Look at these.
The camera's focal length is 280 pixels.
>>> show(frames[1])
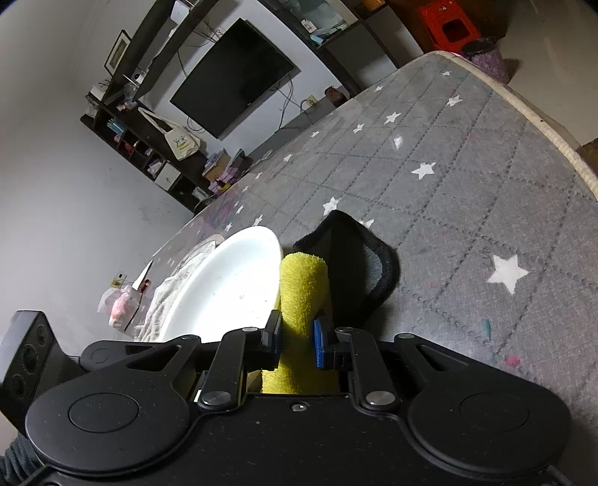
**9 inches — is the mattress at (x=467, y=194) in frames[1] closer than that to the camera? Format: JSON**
{"value": true}

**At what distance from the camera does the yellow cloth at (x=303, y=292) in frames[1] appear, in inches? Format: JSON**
{"value_in": 4.7}

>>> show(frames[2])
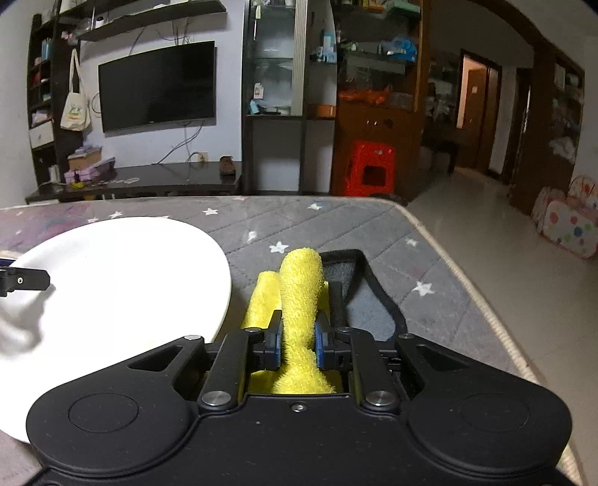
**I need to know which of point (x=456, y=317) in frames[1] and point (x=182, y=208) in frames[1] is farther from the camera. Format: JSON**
{"value": "point (x=182, y=208) in frames[1]"}

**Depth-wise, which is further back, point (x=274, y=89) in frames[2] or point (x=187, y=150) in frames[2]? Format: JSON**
{"value": "point (x=187, y=150) in frames[2]"}

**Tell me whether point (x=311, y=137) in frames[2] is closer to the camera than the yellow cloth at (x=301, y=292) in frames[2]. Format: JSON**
{"value": false}

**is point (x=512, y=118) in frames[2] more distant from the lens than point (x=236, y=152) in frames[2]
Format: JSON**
{"value": true}

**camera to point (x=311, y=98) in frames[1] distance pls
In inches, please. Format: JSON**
{"value_in": 86.0}

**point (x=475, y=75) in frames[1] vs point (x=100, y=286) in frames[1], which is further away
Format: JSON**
{"value": "point (x=100, y=286) in frames[1]"}

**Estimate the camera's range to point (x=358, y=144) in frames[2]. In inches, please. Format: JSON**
{"value_in": 74.9}

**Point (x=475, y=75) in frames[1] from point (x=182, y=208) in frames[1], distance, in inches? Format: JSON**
{"value_in": 118.9}

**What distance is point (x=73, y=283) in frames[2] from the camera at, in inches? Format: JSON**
{"value_in": 7.6}

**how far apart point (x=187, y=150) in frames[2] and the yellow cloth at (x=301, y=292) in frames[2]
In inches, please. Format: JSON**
{"value_in": 91.8}

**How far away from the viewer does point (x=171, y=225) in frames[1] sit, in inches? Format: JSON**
{"value_in": 106.3}

